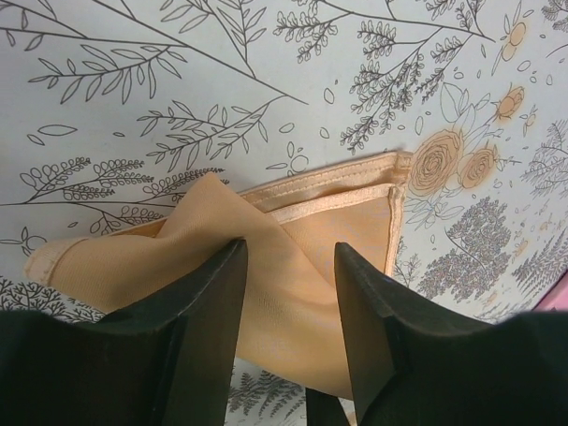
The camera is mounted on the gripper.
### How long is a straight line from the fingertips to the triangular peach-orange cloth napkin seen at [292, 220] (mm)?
19

